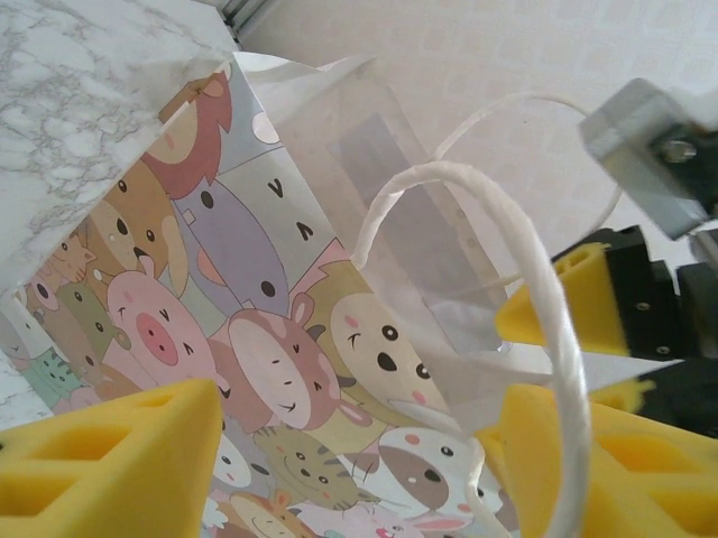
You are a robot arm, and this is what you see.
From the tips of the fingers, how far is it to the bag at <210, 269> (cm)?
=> 8.8cm
